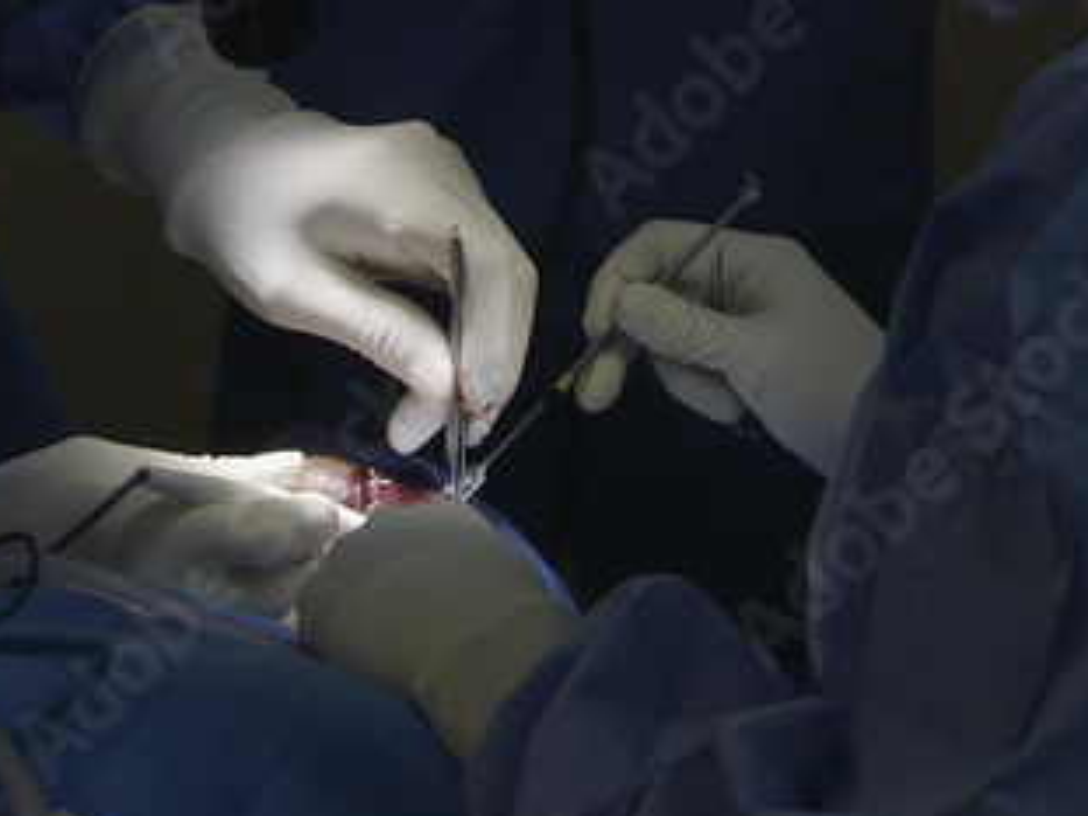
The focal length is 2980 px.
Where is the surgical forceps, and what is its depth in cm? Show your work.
Location: (613, 337)
Edges: (460, 495), (760, 183)
Span in pixels = √((760 − 460)² + (495 − 183)²) = 433 px
Real span ≈ 16.8 cm
Depth = focal length × real span / span in pixels = 2980 × 16.8 / 433 = 115.6 cm
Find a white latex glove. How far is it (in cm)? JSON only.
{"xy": [54, 502], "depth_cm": 113.9}
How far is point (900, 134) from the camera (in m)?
1.262
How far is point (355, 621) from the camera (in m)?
1.027
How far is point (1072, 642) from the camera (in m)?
0.782
